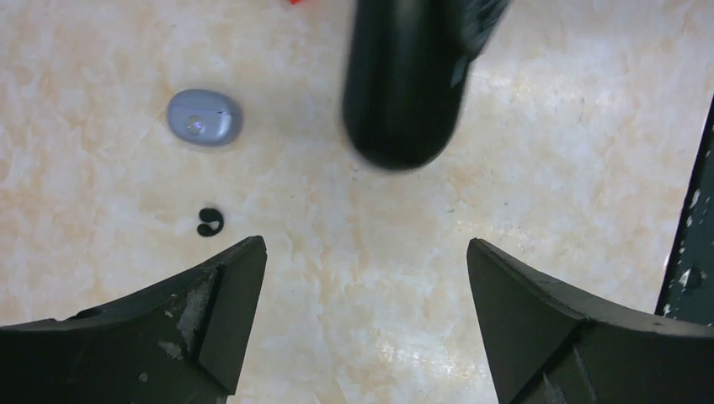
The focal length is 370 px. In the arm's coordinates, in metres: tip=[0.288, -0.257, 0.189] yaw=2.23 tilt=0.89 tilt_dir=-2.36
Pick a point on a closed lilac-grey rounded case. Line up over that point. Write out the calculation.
Closed lilac-grey rounded case: pixel (205, 117)
Going straight down, the gripper lands at: (392, 227)
Offset right in the image ~ -0.155 m
Offset up in the image ~ 0.092 m
Image right, in the arm's axes = (cos(yaw), sin(yaw)) = (cos(2.23), sin(2.23)) = (-0.612, 0.790)
Image up, in the arm's axes = (-sin(yaw), cos(yaw)) = (-0.790, -0.612)
Move = offset right * image right + offset up * image up = -0.155 * (-0.612, 0.790) + 0.092 * (-0.790, -0.612) = (0.022, -0.179) m
Goal = tip + move = (0.288, -0.257) + (0.022, -0.179) = (0.310, -0.436) m
Distance to move = sqrt(0.022**2 + (-0.179)**2) = 0.180 m
Lined up already (within 0.02 m)? 0.180 >= 0.02, so no
